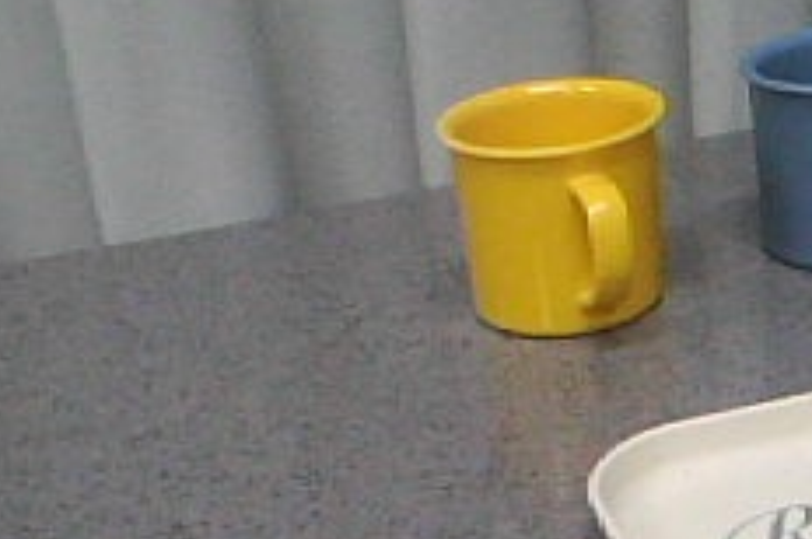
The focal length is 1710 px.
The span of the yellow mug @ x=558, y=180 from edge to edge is 68mm.
